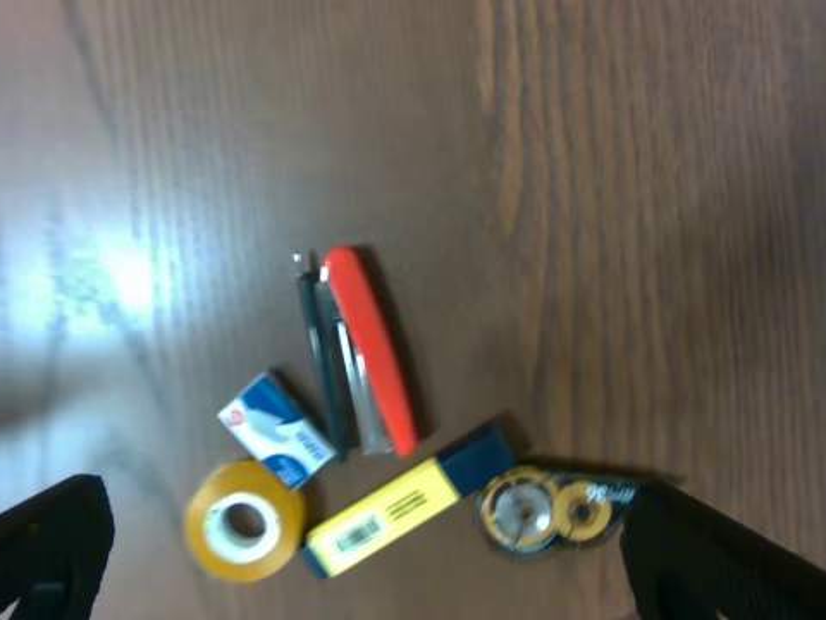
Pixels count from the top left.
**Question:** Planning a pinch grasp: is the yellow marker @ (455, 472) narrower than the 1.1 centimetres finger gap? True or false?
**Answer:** false

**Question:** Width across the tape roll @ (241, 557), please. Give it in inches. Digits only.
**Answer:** 2.1

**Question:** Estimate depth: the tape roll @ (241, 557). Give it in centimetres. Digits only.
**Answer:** 27.3

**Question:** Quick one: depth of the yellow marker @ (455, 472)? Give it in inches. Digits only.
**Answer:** 10.6

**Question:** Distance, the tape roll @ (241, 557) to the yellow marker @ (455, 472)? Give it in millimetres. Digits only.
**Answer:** 112

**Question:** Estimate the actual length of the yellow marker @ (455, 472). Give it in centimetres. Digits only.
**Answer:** 11.3

